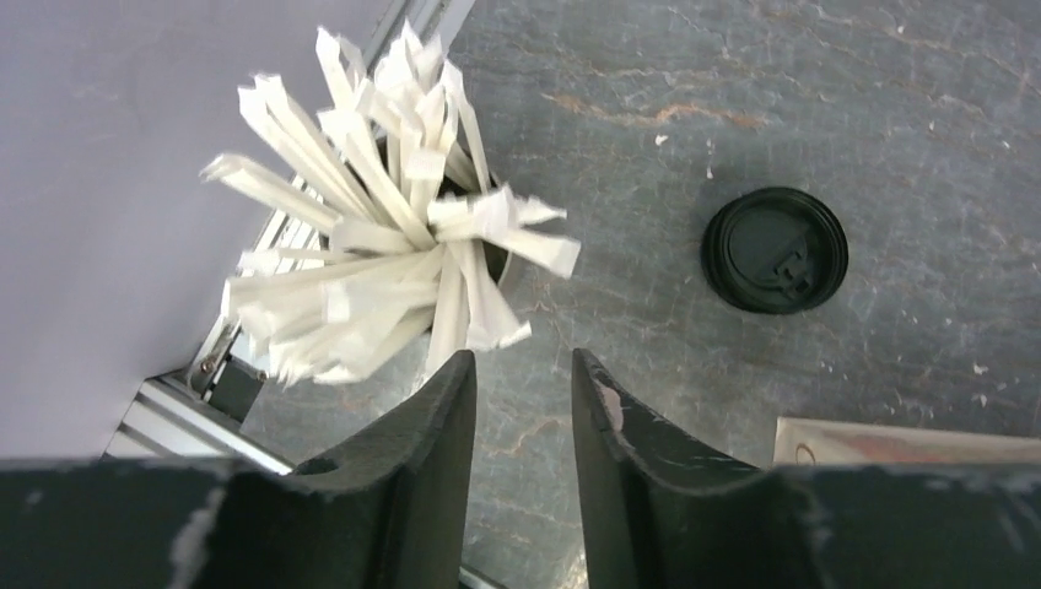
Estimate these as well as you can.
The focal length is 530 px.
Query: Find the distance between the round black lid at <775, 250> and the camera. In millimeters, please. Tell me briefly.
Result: The round black lid at <775, 250> is at a depth of 384 millimeters.
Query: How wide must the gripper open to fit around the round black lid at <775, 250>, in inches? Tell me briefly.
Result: The width of the round black lid at <775, 250> is 3.9 inches.
